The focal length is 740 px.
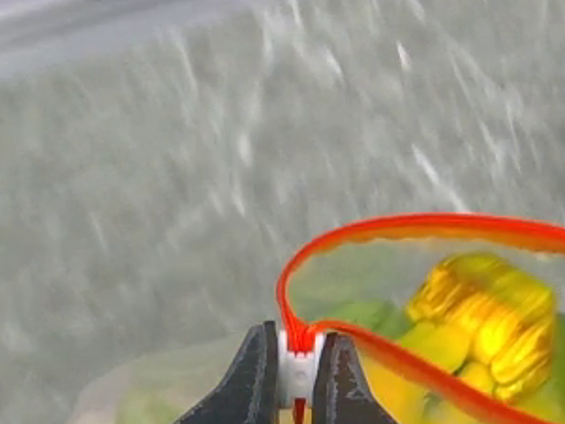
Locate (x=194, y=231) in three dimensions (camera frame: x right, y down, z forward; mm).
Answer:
(-58, 14, 501)

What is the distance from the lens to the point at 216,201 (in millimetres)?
514

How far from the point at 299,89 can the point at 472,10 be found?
179 mm

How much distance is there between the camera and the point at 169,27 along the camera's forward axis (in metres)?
0.580

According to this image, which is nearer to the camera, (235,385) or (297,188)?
(235,385)

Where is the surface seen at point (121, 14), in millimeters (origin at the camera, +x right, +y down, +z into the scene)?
(-121, -149, 579)

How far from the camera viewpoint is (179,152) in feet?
1.735

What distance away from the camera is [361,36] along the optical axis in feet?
1.967

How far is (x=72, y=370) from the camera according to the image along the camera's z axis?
44.8 centimetres

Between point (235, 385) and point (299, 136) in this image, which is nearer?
point (235, 385)

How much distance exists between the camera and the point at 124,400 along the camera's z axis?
0.442 m

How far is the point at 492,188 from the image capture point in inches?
21.50

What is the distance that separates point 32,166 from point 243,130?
0.479 feet

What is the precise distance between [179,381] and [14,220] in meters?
0.153

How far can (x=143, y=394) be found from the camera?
0.445 m

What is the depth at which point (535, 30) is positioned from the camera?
627 millimetres

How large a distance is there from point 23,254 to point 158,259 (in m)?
0.084

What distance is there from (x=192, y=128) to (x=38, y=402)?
8.48 inches

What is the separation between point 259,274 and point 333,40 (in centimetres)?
21.3

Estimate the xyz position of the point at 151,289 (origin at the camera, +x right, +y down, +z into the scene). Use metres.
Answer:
(-0.084, 0.051, 0.478)

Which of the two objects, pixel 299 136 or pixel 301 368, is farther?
pixel 299 136
